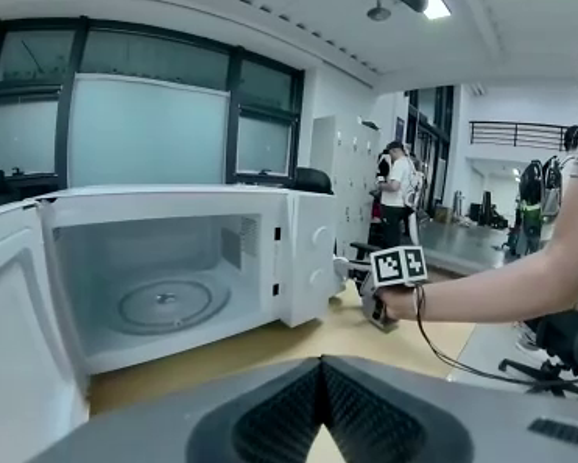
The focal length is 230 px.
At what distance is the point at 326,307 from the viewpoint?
1.471 feet

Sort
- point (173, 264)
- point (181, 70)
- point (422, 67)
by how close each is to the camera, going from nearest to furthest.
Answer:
point (173, 264)
point (181, 70)
point (422, 67)

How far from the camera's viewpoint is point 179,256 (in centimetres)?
54.9

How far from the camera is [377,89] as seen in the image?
132.29 inches

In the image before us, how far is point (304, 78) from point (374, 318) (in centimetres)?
347.7

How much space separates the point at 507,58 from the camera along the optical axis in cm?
172.8

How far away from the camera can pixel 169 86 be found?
2212mm

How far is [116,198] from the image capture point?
250mm

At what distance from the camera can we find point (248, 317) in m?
0.39

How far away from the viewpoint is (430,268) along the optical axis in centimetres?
258.7

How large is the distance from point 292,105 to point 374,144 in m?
1.31

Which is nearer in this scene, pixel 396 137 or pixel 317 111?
pixel 317 111

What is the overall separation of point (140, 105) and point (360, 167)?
2695 millimetres

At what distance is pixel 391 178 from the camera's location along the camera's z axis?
2524 mm

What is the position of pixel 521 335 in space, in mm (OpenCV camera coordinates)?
(1896, 870, 1269)

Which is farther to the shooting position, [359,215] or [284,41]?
[359,215]

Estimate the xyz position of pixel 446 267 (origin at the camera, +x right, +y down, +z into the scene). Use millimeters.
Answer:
(1995, 454, 2549)

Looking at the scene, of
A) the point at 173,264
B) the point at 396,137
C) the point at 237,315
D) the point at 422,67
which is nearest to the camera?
the point at 237,315

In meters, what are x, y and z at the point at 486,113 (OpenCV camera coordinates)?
(5.495, -3.490, 4.852)

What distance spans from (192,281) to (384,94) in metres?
4.12

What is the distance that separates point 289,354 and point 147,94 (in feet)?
9.30

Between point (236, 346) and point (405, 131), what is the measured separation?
199.85 inches
